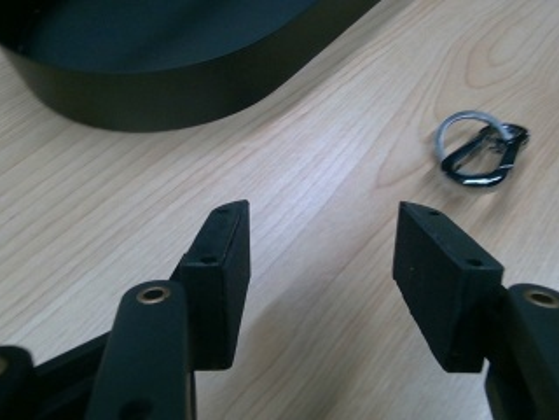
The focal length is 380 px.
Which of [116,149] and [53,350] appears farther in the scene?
[116,149]

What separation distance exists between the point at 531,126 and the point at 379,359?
0.398 feet

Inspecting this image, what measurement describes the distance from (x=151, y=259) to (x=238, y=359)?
4.6 cm

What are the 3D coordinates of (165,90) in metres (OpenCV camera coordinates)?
(-0.044, -0.046, 0.146)

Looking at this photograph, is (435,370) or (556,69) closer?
(435,370)

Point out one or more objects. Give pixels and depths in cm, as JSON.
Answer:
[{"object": "carabiner", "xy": [481, 149], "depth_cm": 14.7}]

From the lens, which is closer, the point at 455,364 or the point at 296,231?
the point at 455,364

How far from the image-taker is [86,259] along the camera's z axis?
0.433 feet

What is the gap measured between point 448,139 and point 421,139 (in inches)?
0.44

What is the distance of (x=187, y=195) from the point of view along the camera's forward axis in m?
0.145

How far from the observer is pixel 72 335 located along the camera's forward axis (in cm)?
11.9

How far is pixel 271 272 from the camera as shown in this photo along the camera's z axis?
128mm

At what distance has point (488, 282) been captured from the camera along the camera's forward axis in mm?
68

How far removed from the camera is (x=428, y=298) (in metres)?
0.080

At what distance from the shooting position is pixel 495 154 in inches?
5.91

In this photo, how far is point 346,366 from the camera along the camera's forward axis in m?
0.111

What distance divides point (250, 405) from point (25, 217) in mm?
107

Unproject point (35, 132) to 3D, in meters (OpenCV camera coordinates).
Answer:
(-0.105, -0.034, 0.165)
